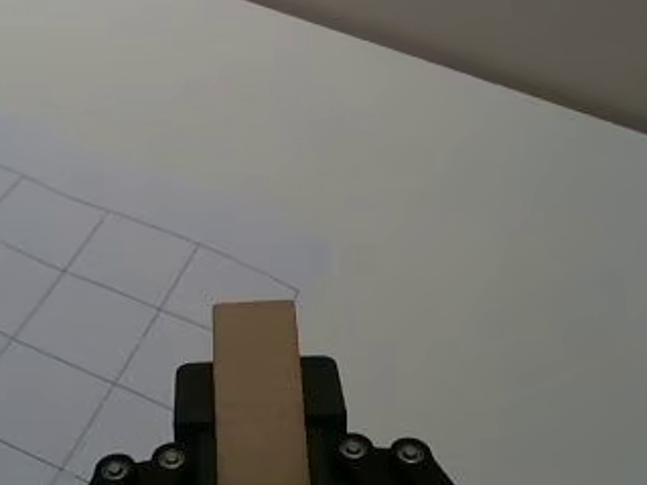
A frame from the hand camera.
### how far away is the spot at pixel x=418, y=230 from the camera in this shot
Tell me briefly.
Roughly 348 mm.

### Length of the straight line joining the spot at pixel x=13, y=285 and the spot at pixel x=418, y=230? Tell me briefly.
About 167 mm apart.

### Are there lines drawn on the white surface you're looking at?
Yes, there are.

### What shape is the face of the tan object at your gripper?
It looks like a long rectangle.

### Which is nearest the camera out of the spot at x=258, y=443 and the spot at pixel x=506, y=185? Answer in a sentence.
The spot at x=258, y=443 is the nearer one.

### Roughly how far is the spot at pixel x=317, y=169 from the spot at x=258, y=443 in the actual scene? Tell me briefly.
206 mm

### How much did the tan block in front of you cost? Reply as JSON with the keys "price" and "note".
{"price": null, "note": "The photo doesn't show what the block cost."}

